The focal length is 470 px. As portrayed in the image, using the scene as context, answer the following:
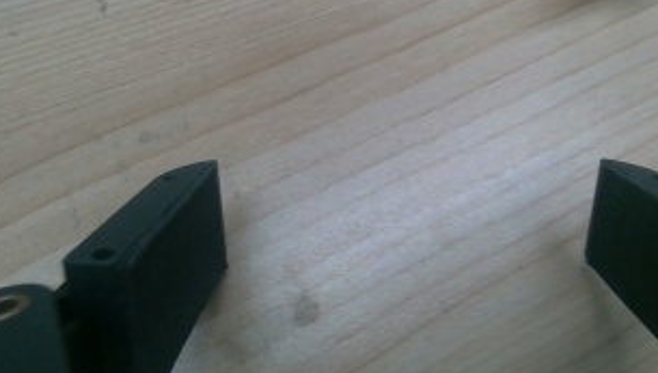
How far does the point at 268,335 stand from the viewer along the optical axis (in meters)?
0.11

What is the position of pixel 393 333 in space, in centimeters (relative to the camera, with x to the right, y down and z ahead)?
(1.5, 3.3, 10.8)

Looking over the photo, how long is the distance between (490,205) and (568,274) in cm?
2.4

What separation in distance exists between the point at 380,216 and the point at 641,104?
0.08 metres

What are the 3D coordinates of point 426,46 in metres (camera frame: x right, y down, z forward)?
(0.028, -0.041, 0.132)

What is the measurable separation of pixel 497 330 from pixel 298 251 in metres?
0.05

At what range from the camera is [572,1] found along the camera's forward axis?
0.14 metres

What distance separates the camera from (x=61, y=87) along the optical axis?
0.13m

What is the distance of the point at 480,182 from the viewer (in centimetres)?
11.9

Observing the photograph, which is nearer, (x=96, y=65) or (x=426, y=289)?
(x=426, y=289)

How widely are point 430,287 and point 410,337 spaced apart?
0.040ft

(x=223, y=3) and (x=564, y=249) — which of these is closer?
(x=564, y=249)

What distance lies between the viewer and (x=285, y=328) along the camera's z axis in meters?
0.11

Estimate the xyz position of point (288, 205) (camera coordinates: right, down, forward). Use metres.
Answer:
(-0.010, 0.005, 0.118)

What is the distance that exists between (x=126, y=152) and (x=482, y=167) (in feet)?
0.30

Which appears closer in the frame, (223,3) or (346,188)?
(346,188)

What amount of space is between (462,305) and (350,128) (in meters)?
0.05

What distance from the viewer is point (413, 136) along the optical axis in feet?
0.41

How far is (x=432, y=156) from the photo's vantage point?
0.399ft

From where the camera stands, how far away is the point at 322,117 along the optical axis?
0.413 ft

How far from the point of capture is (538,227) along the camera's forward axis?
114 millimetres
